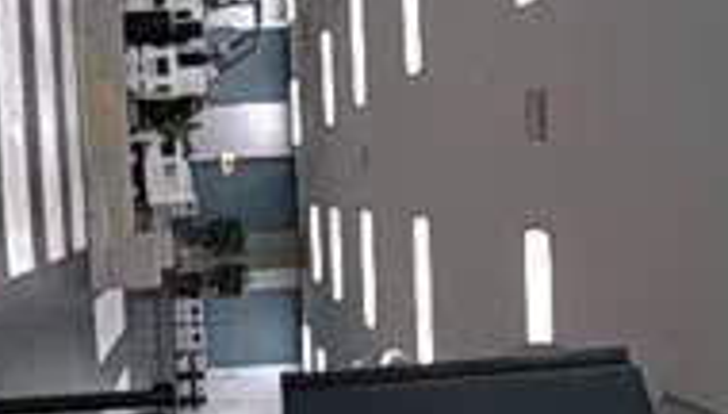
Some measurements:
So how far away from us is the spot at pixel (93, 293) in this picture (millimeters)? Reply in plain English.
The spot at pixel (93, 293) is at a depth of 6442 millimeters.

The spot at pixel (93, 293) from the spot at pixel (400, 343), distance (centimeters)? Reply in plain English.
The distance separating the spot at pixel (93, 293) and the spot at pixel (400, 343) is roughly 275 centimeters.

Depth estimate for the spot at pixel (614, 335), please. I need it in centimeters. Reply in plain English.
The range from the camera to the spot at pixel (614, 335) is 371 centimeters.

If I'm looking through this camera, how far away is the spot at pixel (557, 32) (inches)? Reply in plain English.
The depth of the spot at pixel (557, 32) is 161 inches.

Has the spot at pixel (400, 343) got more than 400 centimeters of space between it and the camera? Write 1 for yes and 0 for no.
1

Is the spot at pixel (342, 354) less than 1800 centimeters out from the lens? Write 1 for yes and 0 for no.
1

